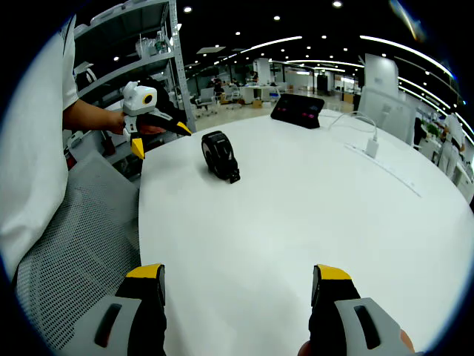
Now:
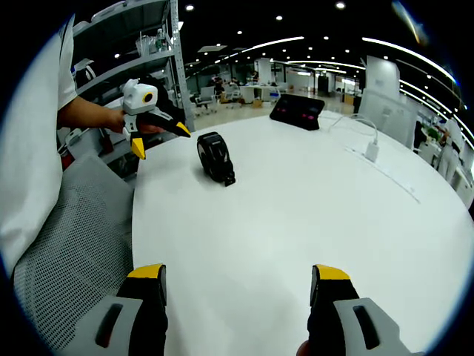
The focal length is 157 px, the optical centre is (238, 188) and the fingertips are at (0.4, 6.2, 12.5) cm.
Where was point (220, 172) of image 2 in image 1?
[225, 170]
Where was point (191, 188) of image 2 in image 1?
[195, 186]
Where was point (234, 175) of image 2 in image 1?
[238, 173]
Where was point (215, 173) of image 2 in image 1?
[219, 170]
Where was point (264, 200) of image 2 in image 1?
[268, 196]
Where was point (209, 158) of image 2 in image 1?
[214, 156]
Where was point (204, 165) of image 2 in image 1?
[209, 163]
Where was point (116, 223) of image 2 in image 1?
[122, 222]
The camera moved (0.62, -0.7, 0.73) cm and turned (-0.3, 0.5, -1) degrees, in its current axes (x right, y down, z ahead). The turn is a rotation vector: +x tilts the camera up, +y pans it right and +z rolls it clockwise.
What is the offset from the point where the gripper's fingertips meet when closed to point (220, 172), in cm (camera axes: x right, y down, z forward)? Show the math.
In image 1: (225, 170)
Lens distortion: small
With the camera's turn undone = (225, 170) rotated by (0.3, -0.5, 1) degrees = (224, 169)
Parallax in x = 224 - 220 = 4 px, too small to triangulate
Estimated depth ≈ 29.3 cm
Right of the camera ≈ -3.5 cm
Down from the camera ≈ -2.9 cm
From the fingertips = (right, down, depth) - fingertips = (-3.5, -2.9, 29.3) - (0.4, 6.2, 12.5) = (-3.9, -9.1, 16.8) cm
Would the fingertips close on that exact spot? no
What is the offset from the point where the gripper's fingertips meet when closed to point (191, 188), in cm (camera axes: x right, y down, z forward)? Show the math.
In image 1: (195, 186)
Lens distortion: small
With the camera's turn undone = (195, 186) rotated by (0.3, -0.5, 1) degrees = (194, 184)
Parallax in y = 184 - 188 = -4 px, too small to triangulate
Estimated depth ≈ 30.8 cm
Right of the camera ≈ -9.6 cm
Down from the camera ≈ 0.0 cm
From the fingertips = (right, down, depth) - fingertips = (-9.6, 0.0, 30.8) - (0.4, 6.2, 12.5) = (-10.0, -6.2, 18.3) cm
Would the fingertips close on that exact spot? no
